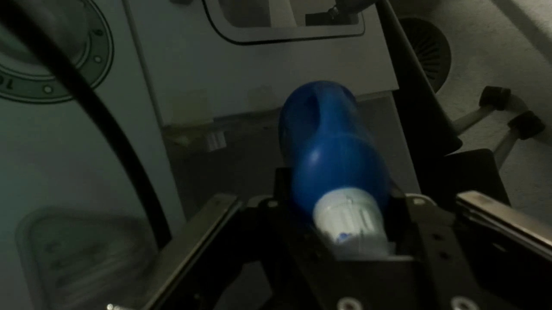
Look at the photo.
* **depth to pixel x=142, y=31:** 0.15 meters
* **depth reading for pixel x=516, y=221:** 0.11 meters
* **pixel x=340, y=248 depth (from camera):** 0.11 meters
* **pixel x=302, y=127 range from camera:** 0.16 meters
